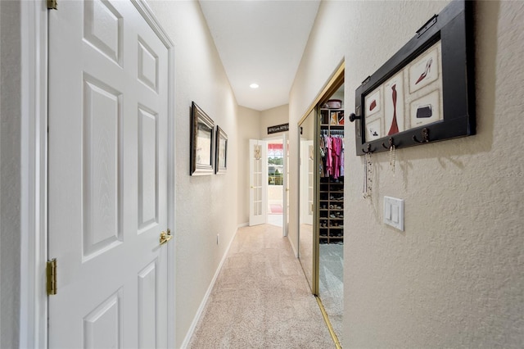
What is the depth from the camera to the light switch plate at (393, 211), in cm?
78.2
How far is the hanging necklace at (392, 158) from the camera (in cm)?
78.9
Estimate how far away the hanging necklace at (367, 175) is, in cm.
98.9
